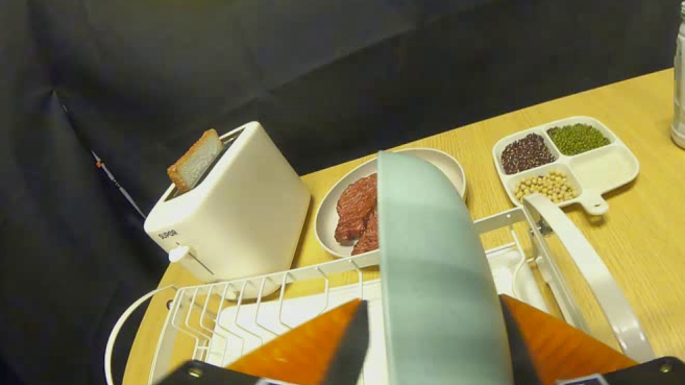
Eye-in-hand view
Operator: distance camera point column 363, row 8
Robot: 52.0cm
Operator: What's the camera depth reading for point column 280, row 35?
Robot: 56.3cm
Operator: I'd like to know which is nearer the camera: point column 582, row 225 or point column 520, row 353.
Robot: point column 520, row 353
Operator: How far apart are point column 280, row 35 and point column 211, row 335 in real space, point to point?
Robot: 56.9cm
